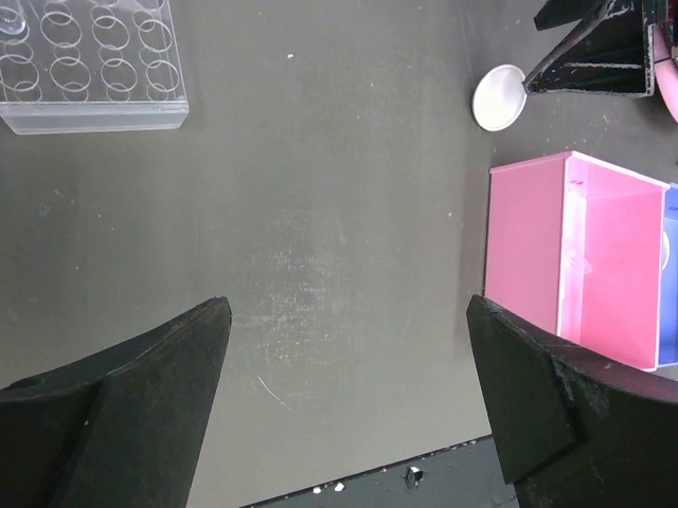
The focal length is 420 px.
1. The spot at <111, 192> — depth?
about 217 mm
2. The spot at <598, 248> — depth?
about 415 mm
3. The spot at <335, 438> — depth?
about 286 mm
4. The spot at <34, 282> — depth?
about 201 mm
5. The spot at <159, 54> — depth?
about 198 mm
